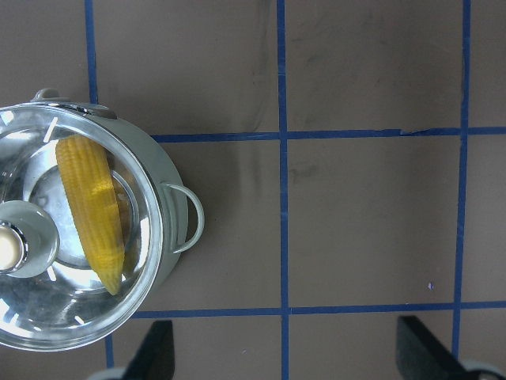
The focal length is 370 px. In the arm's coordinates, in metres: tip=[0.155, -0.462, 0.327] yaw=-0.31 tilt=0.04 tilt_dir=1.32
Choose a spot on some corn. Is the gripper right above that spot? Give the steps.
Corn: pixel (81, 158)
Going straight down, the gripper lands at: (265, 220)
Error right in the picture ≈ -0.193 m
Error up in the picture ≈ 0.082 m
Picture right, in the arm's axes = (cos(yaw), sin(yaw)) = (cos(-0.31), sin(-0.31)) = (0.952, -0.305)
Picture up, in the arm's axes = (-sin(yaw), cos(yaw)) = (0.305, 0.952)
Move = error right × picture right + error up × picture up = -0.193 × (0.952, -0.305) + 0.082 × (0.305, 0.952) = (-0.159, 0.137) m
New position = tip + move = (0.155, -0.462) + (-0.159, 0.137) = (-0.004, -0.325) m
Distance to move = √((-0.159)² + 0.137²) = 0.210 m
Lined up (within 0.02 m)? 0.210 ≥ 0.02, so no
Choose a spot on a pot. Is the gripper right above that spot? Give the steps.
Pot: pixel (57, 306)
Going straight down, the gripper lands at: (265, 220)
Error right in the picture ≈ -0.231 m
Error up in the picture ≈ -0.078 m
Picture right, in the arm's axes = (cos(yaw), sin(yaw)) = (cos(-0.31), sin(-0.31)) = (0.952, -0.305)
Picture up, in the arm's axes = (-sin(yaw), cos(yaw)) = (0.305, 0.952)
Move = error right × picture right + error up × picture up = -0.231 × (0.952, -0.305) + (-0.078) × (0.305, 0.952) = (-0.244, -0.004) m
New position = tip + move = (0.155, -0.462) + (-0.244, -0.004) = (-0.089, -0.466) m
Distance to move = √((-0.244)² + (-0.004)²) = 0.244 m
Lined up (within 0.02 m)? 0.244 ≥ 0.02, so no
